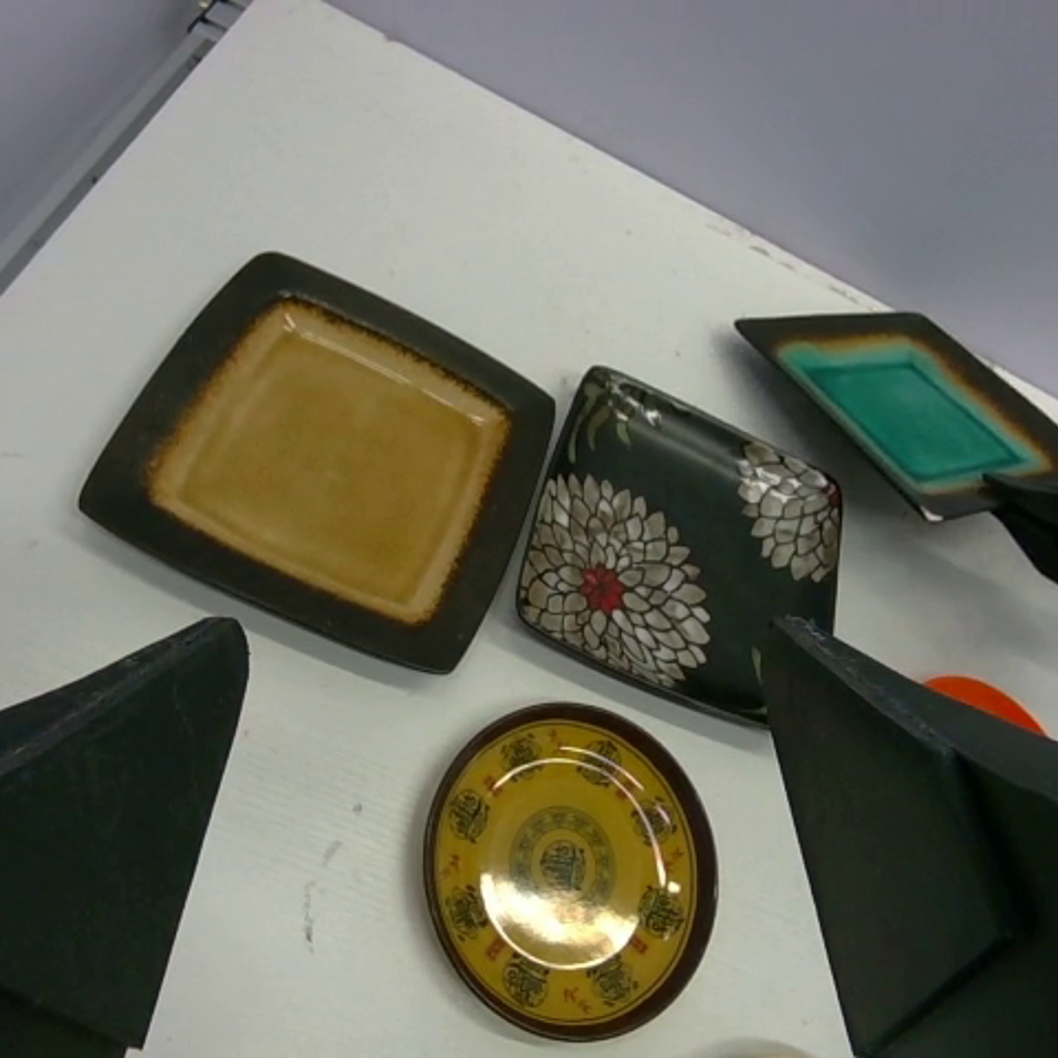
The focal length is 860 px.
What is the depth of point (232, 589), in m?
0.383
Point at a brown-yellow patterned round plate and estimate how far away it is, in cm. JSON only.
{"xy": [569, 849], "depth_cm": 41.1}
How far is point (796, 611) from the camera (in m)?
0.511
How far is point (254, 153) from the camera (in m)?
0.528
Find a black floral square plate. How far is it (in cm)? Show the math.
Pixel: (684, 534)
Opposite edges: (542, 491), (831, 616)
Apparent size = √((831 - 542)² + (616 - 491)²) = 315 px
Real size ≈ 18.9 cm
Depth = focal length × real size / apparent size = 860 × 18.9 / 315 = 51.6 cm
